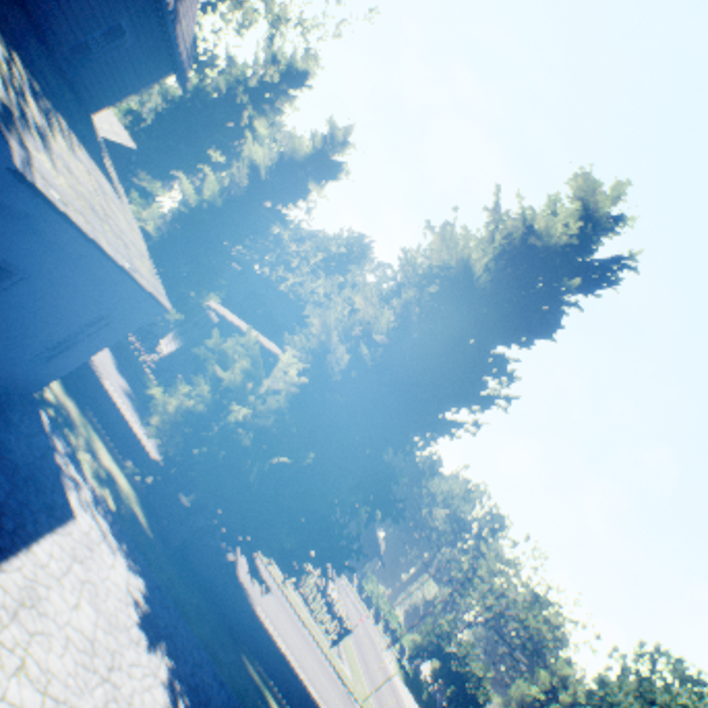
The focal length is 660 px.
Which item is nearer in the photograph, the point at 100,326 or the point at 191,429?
the point at 100,326

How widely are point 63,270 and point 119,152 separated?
4564 centimetres

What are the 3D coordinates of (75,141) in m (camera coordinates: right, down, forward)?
(-4.47, -3.46, 10.53)

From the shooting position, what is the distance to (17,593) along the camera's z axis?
9521 mm

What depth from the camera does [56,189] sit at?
23.8 feet

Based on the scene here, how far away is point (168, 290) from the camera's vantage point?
33.9m

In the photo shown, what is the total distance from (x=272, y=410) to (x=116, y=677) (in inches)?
289

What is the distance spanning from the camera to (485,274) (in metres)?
17.8

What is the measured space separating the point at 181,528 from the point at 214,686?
4254 mm

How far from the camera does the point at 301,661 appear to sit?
2502cm

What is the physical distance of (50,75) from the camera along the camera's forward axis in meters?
10.8

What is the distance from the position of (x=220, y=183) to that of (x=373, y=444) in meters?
21.0

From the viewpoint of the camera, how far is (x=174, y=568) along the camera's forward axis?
17.3 m

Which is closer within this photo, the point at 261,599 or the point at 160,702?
the point at 160,702

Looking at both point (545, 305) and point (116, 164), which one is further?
point (116, 164)

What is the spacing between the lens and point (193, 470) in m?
17.3

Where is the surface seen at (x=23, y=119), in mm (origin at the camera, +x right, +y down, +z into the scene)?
(-3505, -2533, 6961)

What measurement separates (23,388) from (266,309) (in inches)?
1365

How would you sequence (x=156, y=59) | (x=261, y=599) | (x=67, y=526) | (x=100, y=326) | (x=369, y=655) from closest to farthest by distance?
(x=67, y=526) < (x=100, y=326) < (x=156, y=59) < (x=261, y=599) < (x=369, y=655)

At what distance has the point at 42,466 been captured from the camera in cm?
1314

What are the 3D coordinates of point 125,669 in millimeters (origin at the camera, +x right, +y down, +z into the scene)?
(-3560, 4862, 11222)

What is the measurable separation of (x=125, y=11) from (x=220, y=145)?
160 ft

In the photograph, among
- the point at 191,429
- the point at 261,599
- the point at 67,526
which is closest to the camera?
the point at 67,526
